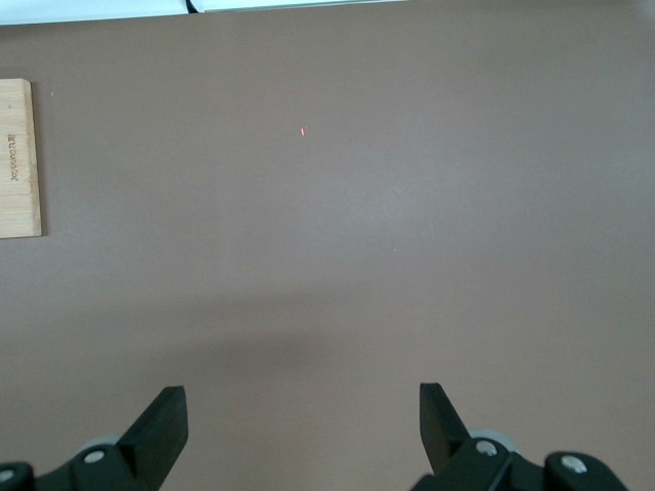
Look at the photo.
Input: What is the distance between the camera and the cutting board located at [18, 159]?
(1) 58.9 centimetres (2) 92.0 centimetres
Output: (1)
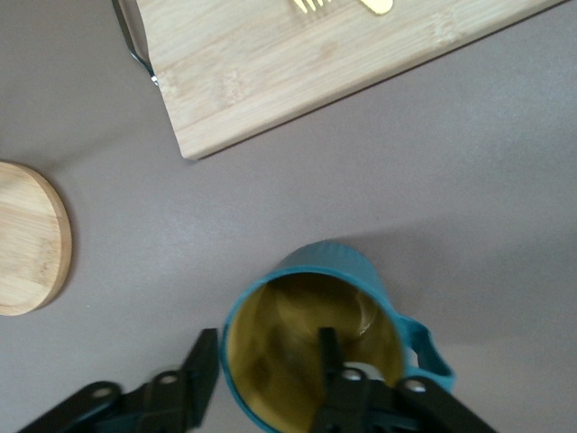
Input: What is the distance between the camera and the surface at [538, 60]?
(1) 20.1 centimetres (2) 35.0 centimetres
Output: (1)
